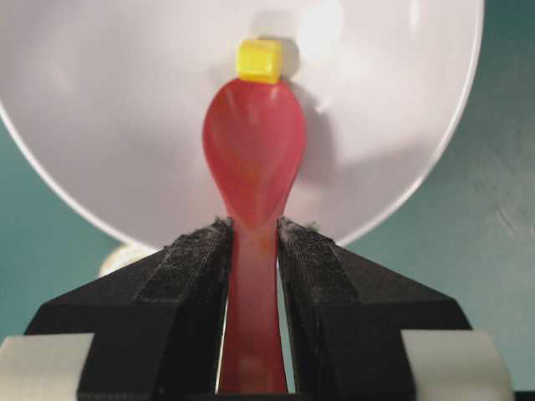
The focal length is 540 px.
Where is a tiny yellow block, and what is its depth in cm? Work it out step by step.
Position in the image: (257, 61)
Edges: (236, 61), (282, 61)
Size in the image = 282 - 236 = 46 px
True size ≈ 1.7 cm
Distance from the camera = focal length · true size / size in the image = 540 · 1.7 / 46 = 20.0 cm
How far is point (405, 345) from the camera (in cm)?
7.6
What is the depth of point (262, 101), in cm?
20.2
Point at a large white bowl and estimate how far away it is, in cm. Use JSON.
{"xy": [101, 125], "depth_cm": 20.1}
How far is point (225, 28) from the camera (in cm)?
20.8
